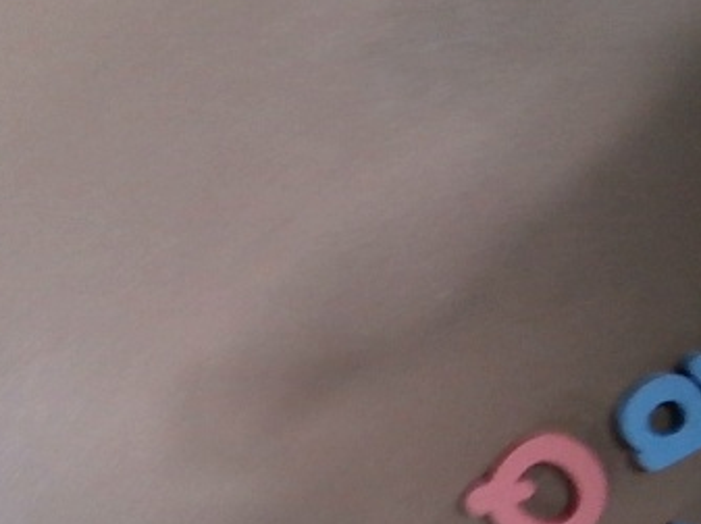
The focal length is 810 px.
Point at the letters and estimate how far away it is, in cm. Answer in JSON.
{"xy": [652, 446], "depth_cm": 22.2}
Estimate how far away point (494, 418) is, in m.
0.228
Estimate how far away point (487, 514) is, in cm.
22.9
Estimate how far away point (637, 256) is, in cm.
22.7
